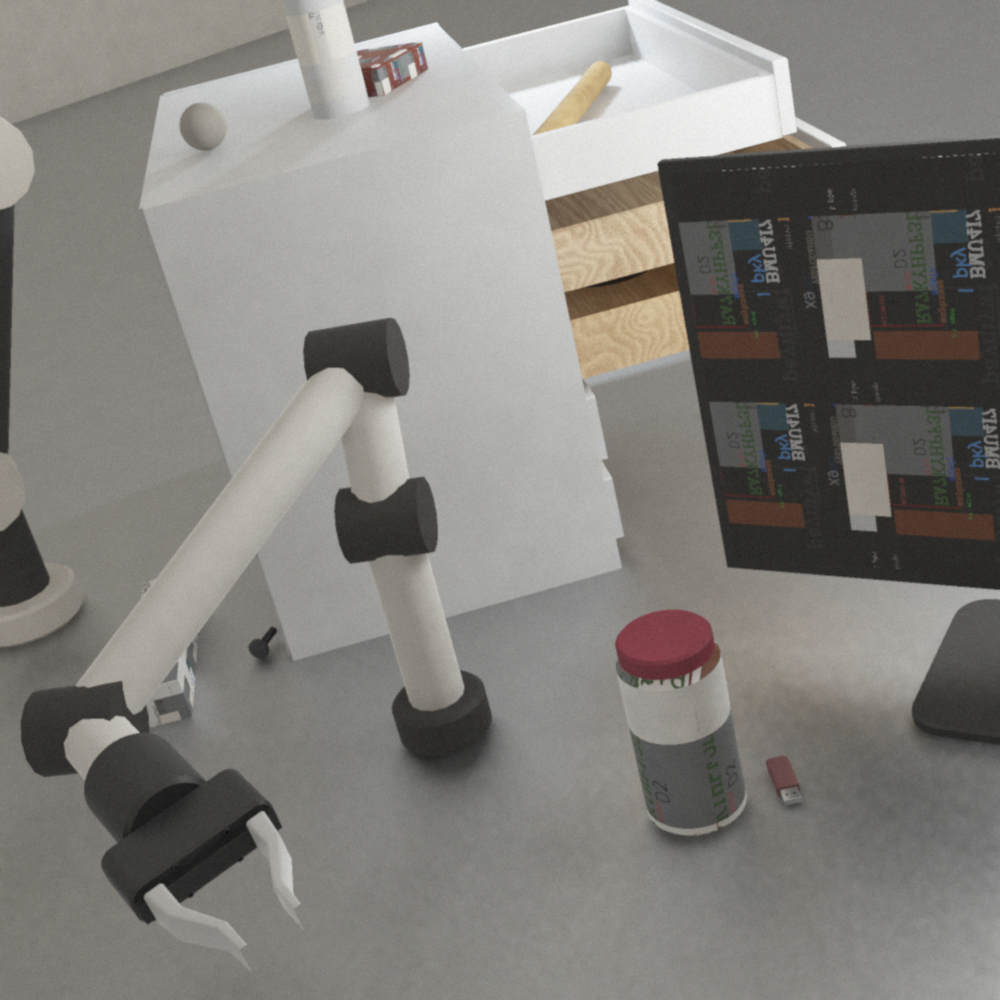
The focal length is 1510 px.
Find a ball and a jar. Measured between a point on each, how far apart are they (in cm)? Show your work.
Ball: pixel (203, 126), depth: about 129.1 cm
Jar: pixel (680, 722), depth: about 98.1 cm
Gap across the image: about 59.5 cm
Depth gap = 129.1 - 98.1 = 31.0 cm
Total distance = sqrt(gap across the image^2 + depth gap^2) = sqrt(59.5^2 + 31.0^2) = 67.1 cm
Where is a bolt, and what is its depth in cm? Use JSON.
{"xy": [261, 645], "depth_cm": 136.1}
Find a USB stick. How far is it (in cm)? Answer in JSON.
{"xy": [784, 779], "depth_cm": 104.9}
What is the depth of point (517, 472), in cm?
131.5
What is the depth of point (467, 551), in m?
1.34
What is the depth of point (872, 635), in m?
1.19
